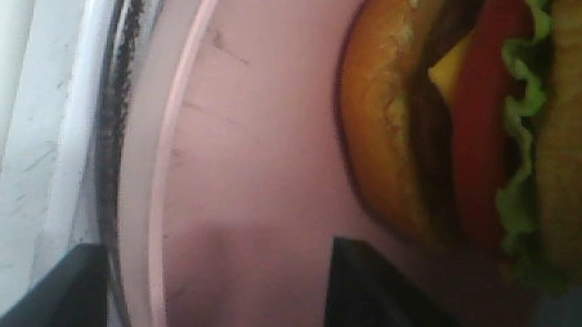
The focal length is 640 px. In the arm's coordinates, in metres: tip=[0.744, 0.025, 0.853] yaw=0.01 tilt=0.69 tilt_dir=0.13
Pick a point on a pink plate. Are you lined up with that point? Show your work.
Pink plate: at (256, 95)
Spot straight below the gripper: (107, 215)
Error right in the picture ≈ 0.052 m
Error up in the picture ≈ 0.019 m
Picture right, in the arm's axes = (cos(yaw), sin(yaw)) = (cos(0.01), sin(0.01)) = (1.000, 0.010)
Picture up, in the arm's axes = (-sin(yaw), cos(yaw)) = (-0.010, 1.000)
Move = error right × picture right + error up × picture up = 0.052 × (1.000, 0.010) + 0.019 × (-0.010, 1.000) = (0.052, 0.020) m
New position = tip + move = (0.744, 0.025) + (0.052, 0.020) = (0.796, 0.045) m
Distance to move = √(0.052² + 0.020²) = 0.056 m
Lined up (within 0.02 m)? 0.056 ≥ 0.02, so no
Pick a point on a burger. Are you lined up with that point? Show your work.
Burger: at (478, 83)
Spot straight below the gripper: (107, 215)
Error right in the picture ≈ 0.082 m
Error up in the picture ≈ 0.028 m
Picture right, in the arm's axes = (cos(yaw), sin(yaw)) = (cos(0.01), sin(0.01)) = (1.000, 0.010)
Picture up, in the arm's axes = (-sin(yaw), cos(yaw)) = (-0.010, 1.000)
Move = error right × picture right + error up × picture up = 0.082 × (1.000, 0.010) + 0.028 × (-0.010, 1.000) = (0.082, 0.029) m
New position = tip + move = (0.744, 0.025) + (0.082, 0.029) = (0.826, 0.054) m
Distance to move = √(0.082² + 0.029²) = 0.087 m
Lined up (within 0.02 m)? 0.087 ≥ 0.02, so no
